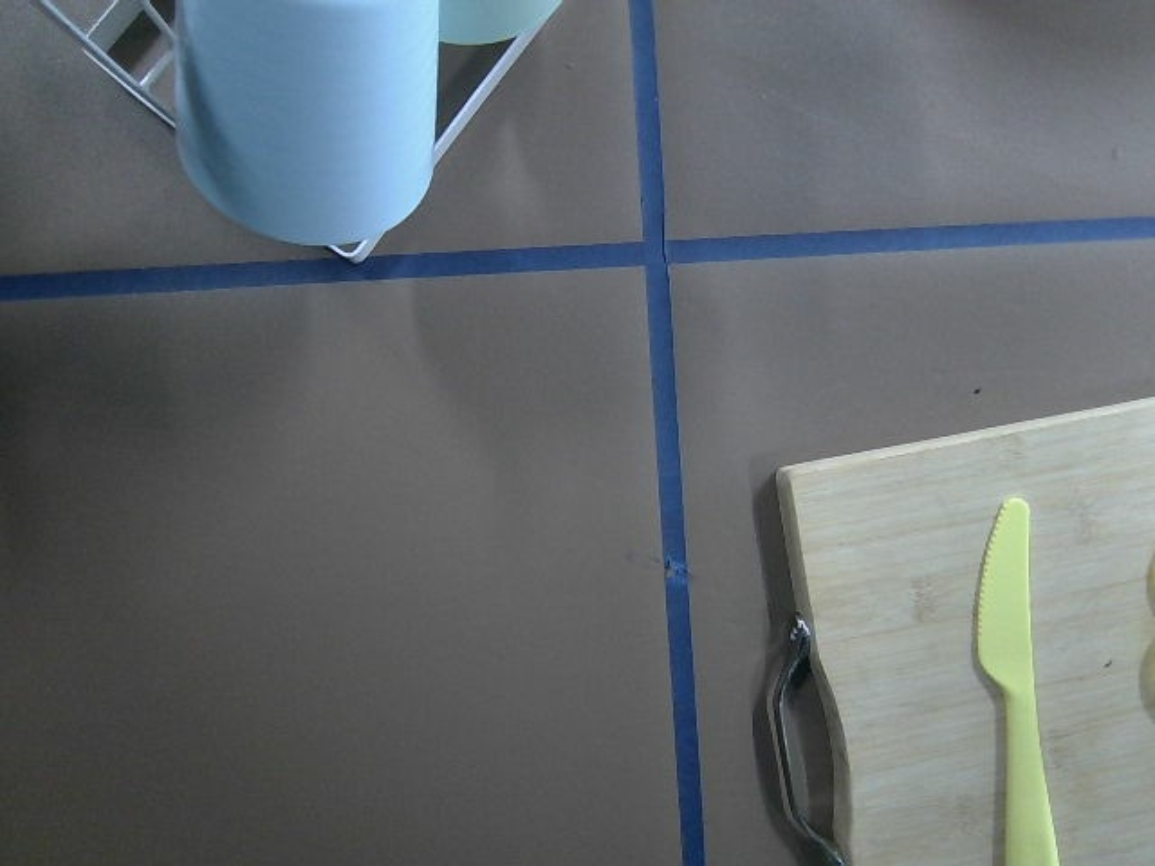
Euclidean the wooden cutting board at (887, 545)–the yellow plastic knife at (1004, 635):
6.3 cm
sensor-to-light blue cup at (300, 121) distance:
21.3 cm
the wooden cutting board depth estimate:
34.8 cm
